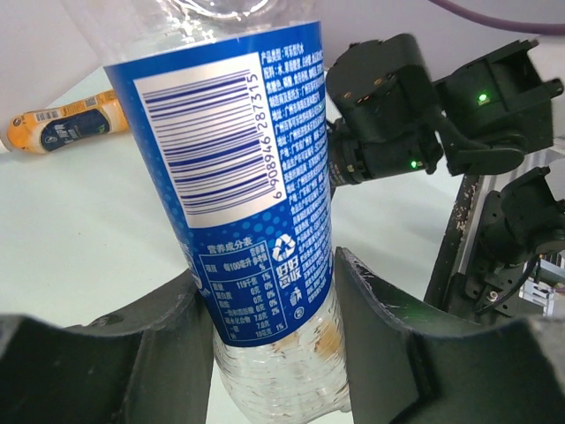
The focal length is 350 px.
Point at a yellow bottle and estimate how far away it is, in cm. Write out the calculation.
Position in the image: (38, 132)
Edges: (58, 107), (68, 143)
Span in the image = √((68 - 58)² + (143 - 107)²) = 37 px
True span ≈ 5.4 cm
Depth = focal length × true span / span in the image = 350 × 5.4 / 37 = 51.1 cm
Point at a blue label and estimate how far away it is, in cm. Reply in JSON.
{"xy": [226, 115], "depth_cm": 7.3}
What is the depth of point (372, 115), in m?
0.246
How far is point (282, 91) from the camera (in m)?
0.077
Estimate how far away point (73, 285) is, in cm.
44.8
